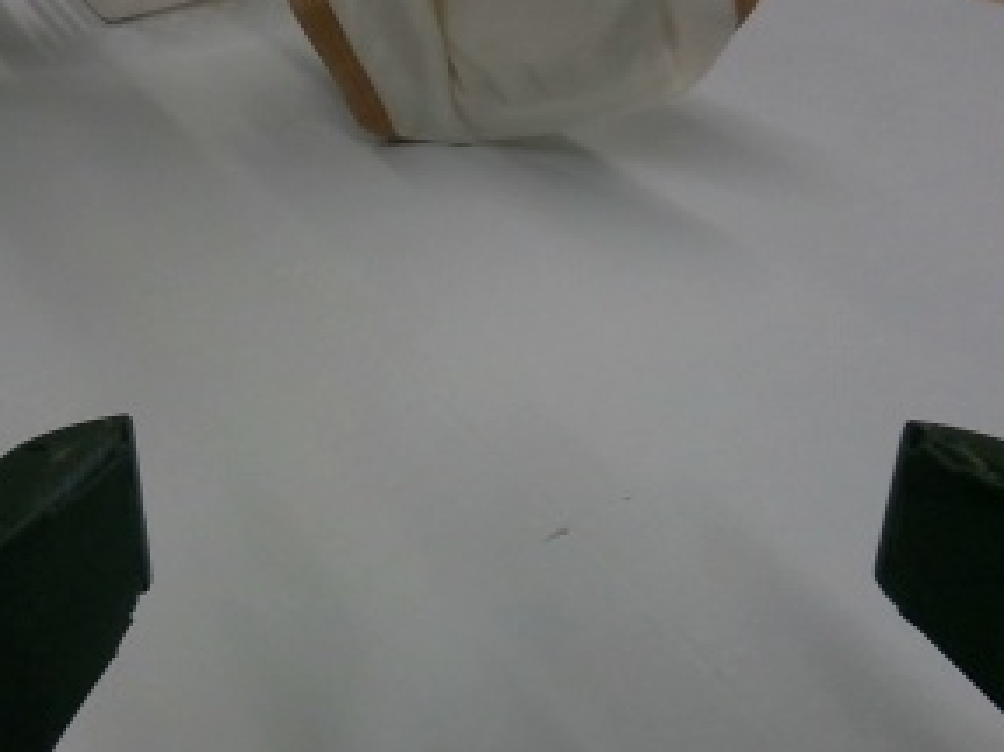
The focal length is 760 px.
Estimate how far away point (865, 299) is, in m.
0.22
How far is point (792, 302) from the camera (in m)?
0.22
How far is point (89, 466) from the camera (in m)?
0.08
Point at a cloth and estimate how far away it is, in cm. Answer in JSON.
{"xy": [467, 57], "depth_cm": 24.9}
